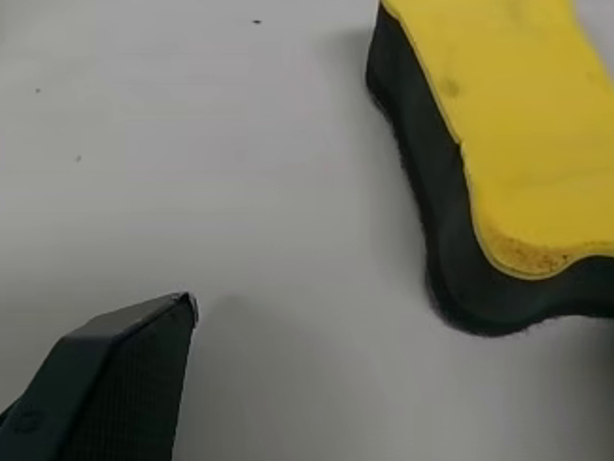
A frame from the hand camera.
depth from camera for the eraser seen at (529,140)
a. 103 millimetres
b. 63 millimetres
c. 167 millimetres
a

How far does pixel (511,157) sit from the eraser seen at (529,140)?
5 millimetres

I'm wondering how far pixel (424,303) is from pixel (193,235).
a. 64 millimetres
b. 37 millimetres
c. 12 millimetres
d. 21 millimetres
b

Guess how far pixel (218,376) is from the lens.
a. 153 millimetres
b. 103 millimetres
b

